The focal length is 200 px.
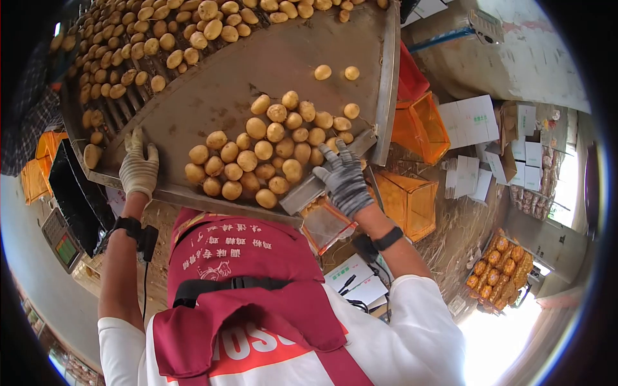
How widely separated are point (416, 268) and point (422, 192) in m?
0.744

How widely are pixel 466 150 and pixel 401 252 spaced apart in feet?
5.576

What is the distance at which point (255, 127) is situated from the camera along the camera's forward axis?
0.383 m

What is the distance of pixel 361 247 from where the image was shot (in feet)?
1.313

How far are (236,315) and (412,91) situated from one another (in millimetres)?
984

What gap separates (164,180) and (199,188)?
0.299 ft

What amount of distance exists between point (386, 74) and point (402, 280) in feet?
1.626

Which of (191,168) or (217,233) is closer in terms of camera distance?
(217,233)

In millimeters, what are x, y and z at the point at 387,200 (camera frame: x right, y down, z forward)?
(550, 57, 1163)

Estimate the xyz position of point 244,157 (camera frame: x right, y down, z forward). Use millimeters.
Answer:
(-113, -68, 385)

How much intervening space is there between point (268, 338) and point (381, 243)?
28.8cm

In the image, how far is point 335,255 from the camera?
4.751ft

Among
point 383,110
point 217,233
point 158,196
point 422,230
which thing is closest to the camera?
point 217,233

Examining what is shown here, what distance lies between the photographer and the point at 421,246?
64.48 inches

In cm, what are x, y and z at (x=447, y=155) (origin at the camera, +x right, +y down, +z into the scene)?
(137.2, -32.8, 143.8)

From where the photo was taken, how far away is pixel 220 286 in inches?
8.61

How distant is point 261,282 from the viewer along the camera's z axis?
0.796ft

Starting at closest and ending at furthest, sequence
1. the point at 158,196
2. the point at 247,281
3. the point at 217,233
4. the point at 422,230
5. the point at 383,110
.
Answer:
the point at 247,281
the point at 217,233
the point at 158,196
the point at 383,110
the point at 422,230

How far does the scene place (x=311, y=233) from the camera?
762mm

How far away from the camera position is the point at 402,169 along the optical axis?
136.3 centimetres

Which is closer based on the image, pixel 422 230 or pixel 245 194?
pixel 245 194

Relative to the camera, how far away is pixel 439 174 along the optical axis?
4.843 feet
